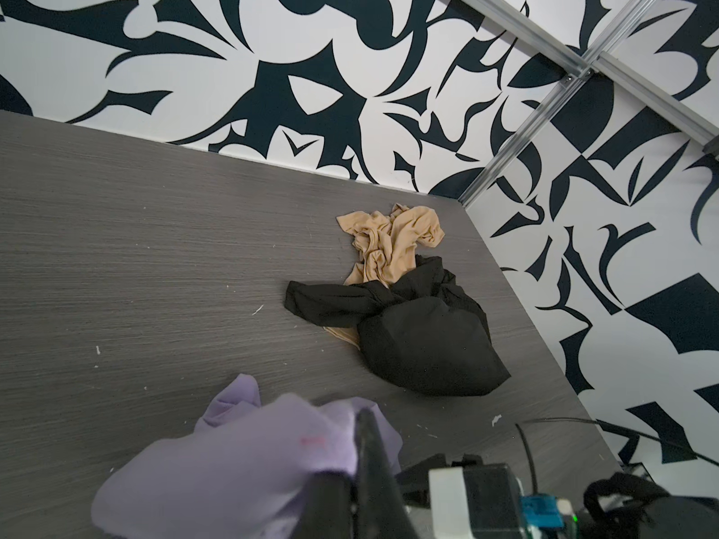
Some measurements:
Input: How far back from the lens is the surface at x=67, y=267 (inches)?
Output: about 14.4 in
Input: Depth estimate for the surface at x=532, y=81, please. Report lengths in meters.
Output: about 0.739 m
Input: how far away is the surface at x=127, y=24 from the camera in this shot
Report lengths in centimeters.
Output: about 42.6 cm
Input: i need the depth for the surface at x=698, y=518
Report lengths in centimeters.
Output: about 16.3 cm
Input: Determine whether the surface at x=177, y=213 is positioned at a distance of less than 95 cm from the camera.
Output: yes
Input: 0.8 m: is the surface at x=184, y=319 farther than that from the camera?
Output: no
